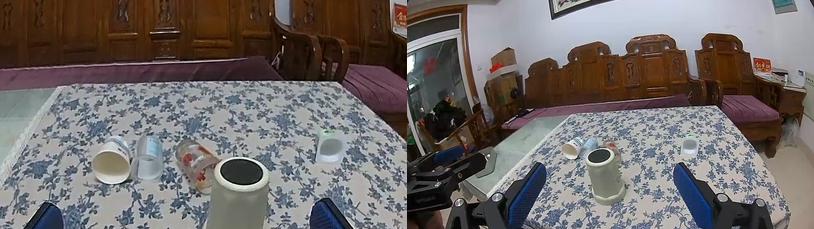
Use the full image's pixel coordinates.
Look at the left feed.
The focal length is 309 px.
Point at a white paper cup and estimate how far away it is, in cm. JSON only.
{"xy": [113, 159], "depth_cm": 53.8}
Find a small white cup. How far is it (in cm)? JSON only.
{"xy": [329, 146], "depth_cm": 59.4}
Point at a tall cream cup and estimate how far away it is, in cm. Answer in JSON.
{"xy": [235, 211], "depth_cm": 35.4}
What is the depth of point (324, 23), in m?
1.59
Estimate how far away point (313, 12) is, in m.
1.58
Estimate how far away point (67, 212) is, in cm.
47.5
